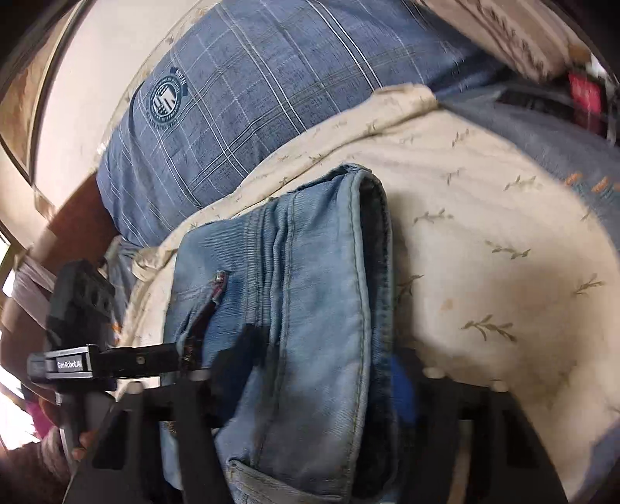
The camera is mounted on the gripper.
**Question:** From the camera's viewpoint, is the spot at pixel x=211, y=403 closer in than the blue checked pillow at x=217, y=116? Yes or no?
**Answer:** Yes.

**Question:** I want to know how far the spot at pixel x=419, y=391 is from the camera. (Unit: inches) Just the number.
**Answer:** 2.6

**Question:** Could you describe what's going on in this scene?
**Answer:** A gripper is positioned around a folded piece of blue denim that is resting on a cream cloth with a leafy print. Behind it is a large blue checked pillow with a round emblem, and another patterned cushion is partly visible at the top right.

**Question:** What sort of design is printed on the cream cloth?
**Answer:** Small scattered leafy sprigs

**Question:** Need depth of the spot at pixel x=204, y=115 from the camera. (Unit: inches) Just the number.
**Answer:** 15.5

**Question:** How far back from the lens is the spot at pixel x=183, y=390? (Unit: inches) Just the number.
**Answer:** 2.5

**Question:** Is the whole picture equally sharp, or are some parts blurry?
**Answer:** No, the denim in the middle is fairly clear, while the gripper parts at the bottom edge look blurry.

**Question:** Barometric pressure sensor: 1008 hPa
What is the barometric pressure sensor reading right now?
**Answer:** 1008 hPa

